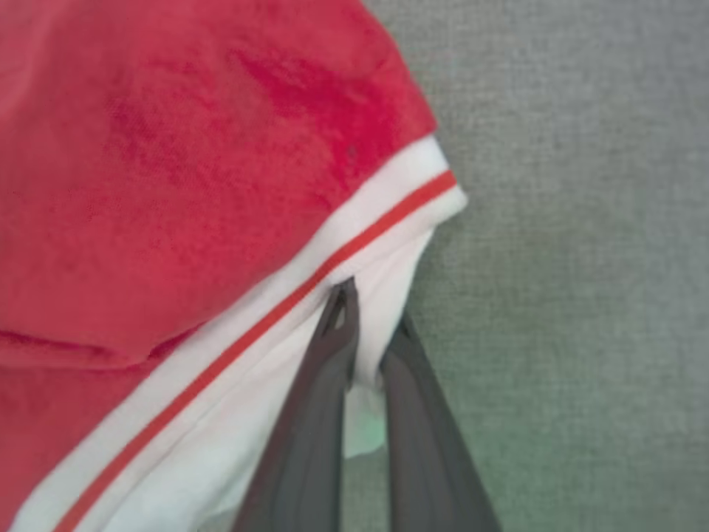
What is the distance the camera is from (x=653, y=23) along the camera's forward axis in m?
0.11

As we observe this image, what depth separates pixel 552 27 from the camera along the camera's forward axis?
0.11m

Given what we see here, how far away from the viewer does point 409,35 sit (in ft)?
0.39

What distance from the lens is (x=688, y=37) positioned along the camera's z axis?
0.11 m

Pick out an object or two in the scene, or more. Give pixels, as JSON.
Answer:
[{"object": "shirt", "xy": [112, 184]}]

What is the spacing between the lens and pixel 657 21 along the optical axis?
0.360ft

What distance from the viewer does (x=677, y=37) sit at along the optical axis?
0.356 feet

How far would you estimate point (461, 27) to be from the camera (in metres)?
0.12
